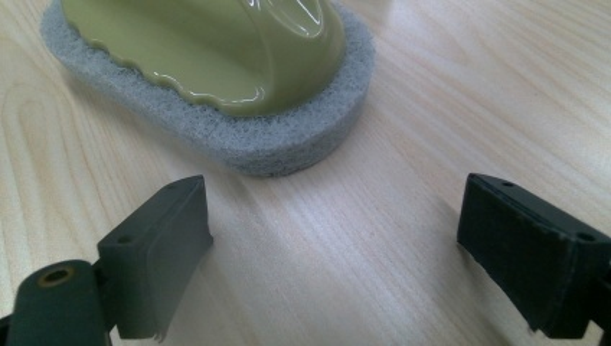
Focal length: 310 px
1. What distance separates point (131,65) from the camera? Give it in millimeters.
Point (131,65) sits 109 millimeters from the camera.
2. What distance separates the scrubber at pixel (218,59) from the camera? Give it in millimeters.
The scrubber at pixel (218,59) sits 101 millimeters from the camera.
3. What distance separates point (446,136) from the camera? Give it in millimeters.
Point (446,136) sits 120 millimeters from the camera.
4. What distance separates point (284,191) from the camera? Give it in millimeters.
Point (284,191) sits 110 millimeters from the camera.
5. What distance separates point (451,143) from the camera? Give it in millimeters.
Point (451,143) sits 119 millimeters from the camera.
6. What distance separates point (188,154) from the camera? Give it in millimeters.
Point (188,154) sits 118 millimeters from the camera.
